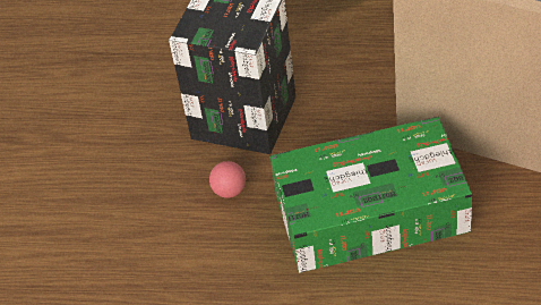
**Report the depth value at the ball at (228, 179).
A: 1748mm
B: 977mm**
B: 977mm

**Looking at this photo, what's the depth of point (438, 146)?
A: 490mm
B: 3554mm
C: 948mm
D: 1836mm**
C: 948mm

**Does the camera see point (514, 53) from a shorter distance than point (372, 87)?
A: No
B: Yes**
B: Yes

**So how far away from us is point (419, 185) in this picture?
A: 924mm
B: 1715mm**
A: 924mm

